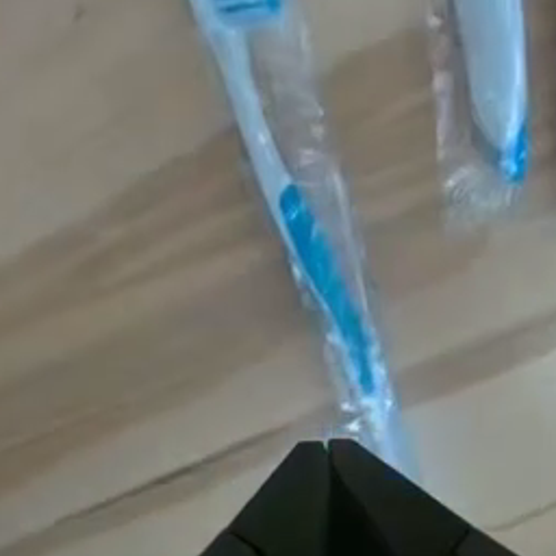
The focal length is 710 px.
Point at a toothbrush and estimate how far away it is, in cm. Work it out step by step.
Location: (487, 79)
Opposite edges: (468, 65), (524, 61)
Span in the image = sqrt((524 - 468)**2 + (65 - 61)**2) = 56 px
Physical span ~ 1.1 cm
Depth = focal length * physical span / span in the image = 710 * 1.1 / 56 = 13.9 cm
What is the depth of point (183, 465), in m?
0.201
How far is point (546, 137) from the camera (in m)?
0.165
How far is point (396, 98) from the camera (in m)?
0.154
